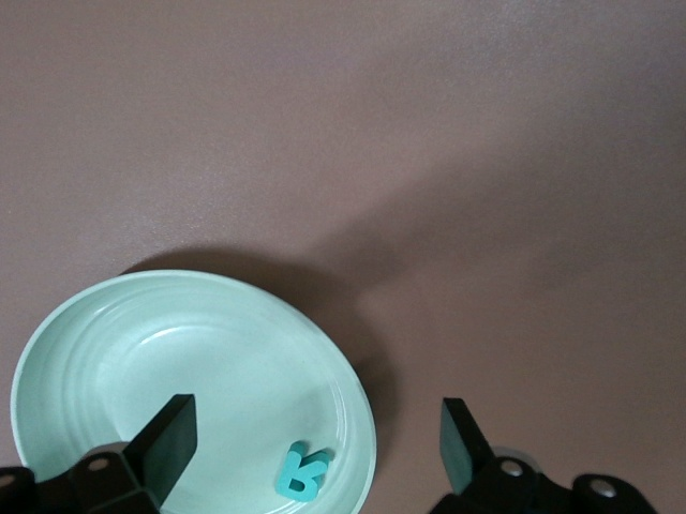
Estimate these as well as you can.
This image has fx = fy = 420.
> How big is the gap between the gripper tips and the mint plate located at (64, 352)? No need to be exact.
Approx. 0.16 m
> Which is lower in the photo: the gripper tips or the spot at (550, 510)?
The spot at (550, 510)
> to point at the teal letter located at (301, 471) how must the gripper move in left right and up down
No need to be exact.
0.02 m to the left; 0.07 m down
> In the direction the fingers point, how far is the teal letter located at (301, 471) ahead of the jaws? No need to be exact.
Approx. 0.07 m
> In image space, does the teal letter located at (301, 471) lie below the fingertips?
Yes
